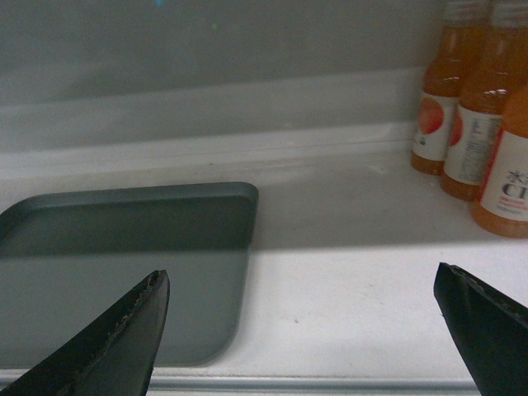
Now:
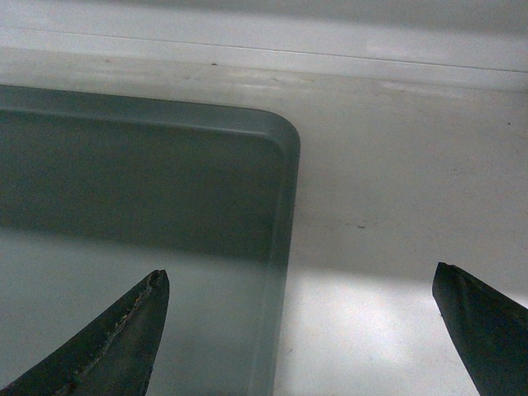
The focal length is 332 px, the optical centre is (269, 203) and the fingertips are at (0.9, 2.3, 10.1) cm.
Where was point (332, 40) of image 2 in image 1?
[278, 141]
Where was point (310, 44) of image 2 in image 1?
[266, 144]
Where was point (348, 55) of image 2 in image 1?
[289, 147]
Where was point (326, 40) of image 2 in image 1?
[275, 141]
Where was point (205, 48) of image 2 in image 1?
[205, 156]
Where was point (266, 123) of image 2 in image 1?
[239, 188]
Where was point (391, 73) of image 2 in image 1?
[314, 153]
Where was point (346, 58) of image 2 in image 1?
[288, 149]
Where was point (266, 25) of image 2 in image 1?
[239, 139]
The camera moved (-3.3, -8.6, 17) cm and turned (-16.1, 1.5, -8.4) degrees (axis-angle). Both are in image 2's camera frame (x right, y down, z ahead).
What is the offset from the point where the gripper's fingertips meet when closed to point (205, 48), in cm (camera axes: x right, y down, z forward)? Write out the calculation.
Same point in image 1: (205, 156)
Lens distortion: small
With the camera's turn undone = (205, 156) rotated by (16.1, -1.5, 8.4) degrees = (205, 43)
Parallax in y = 43 - 48 = -5 px, too small to triangulate
Depth: about 29.8 cm
Right of the camera: about -5.8 cm
Down from the camera: about -14.1 cm
From the fingertips = (right, down, depth) - fingertips = (-5.8, -14.1, 29.8) - (0.9, 2.3, 10.1) = (-6.7, -16.4, 19.7) cm
Would closing now pinch that exact spot? no
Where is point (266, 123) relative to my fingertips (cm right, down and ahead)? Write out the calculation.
Same point in image 1: (239, 188)
Lens distortion: small
With the camera's turn undone = (239, 188) rotated by (16.1, -1.5, 8.4) degrees = (238, 86)
Parallax in y = 86 - 123 = -37 px
Pixels from centre = 86 - 203 = -117 px
Depth = (focal length * move down - pixels from centre * move ahead) / parallax = (332 * (-8.6) - (-117) * 17) / (-37) = (-2855.2 - (-1989)) / (-37) = -866.2 / (-37) = 23.4 cm
Right of the camera = (x - centre x) * depth / focal length = (266 - 269) * 23.4 / 332 = -0.2 cm
Down from the camera = (y - centre y) * depth / focal length = (123 - 203) * 23.4 / 332 = -5.6 cm
From the fingertips = (right, down, depth) - fingertips = (-0.2, -5.6, 23.4) - (0.9, 2.3, 10.1) = (-1.1, -7.9, 13.3) cm
Would closing now pinch that exact spot? no
